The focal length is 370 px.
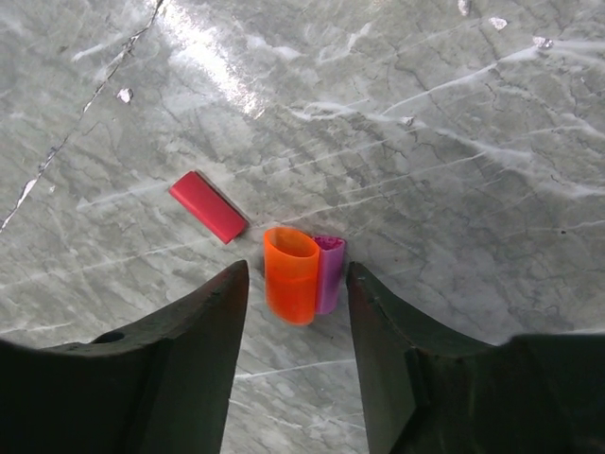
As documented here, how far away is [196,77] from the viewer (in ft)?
0.43

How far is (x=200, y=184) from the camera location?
0.472ft

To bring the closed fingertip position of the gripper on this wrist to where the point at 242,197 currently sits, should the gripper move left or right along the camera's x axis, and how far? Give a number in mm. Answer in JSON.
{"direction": "left", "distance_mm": 21}

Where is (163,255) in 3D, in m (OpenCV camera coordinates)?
(-0.066, 0.014, 0.168)

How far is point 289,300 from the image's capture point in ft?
0.46

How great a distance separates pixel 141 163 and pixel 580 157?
0.523 ft

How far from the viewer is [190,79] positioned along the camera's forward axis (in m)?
0.13

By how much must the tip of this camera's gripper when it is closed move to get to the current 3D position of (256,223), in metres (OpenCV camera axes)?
(-0.016, -0.019, 0.002)

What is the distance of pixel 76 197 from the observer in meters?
0.16

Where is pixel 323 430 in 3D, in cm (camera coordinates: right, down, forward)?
(0.7, 10.8, 19.3)

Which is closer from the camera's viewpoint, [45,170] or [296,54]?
[296,54]

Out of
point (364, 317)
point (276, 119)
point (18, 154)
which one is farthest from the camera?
point (18, 154)

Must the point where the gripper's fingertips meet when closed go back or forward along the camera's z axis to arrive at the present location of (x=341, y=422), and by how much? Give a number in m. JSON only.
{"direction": "forward", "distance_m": 0.039}

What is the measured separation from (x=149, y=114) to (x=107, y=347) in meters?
0.10

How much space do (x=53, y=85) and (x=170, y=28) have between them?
0.06 meters

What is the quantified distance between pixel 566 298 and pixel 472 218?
49 mm

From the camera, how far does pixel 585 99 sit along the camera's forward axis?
0.367 feet

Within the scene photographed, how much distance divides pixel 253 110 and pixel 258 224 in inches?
1.77

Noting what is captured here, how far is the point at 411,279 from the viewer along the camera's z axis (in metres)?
0.15

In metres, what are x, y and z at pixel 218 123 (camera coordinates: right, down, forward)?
(-0.034, -0.038, 0.138)

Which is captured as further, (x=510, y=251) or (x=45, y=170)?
(x=45, y=170)

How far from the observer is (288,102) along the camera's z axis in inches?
5.11

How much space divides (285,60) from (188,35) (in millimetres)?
35

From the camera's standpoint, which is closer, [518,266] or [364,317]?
[364,317]

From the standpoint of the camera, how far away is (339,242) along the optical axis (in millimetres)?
144

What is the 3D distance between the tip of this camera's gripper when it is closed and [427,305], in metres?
0.06

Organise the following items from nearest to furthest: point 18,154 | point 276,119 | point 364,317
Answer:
point 364,317 < point 276,119 < point 18,154
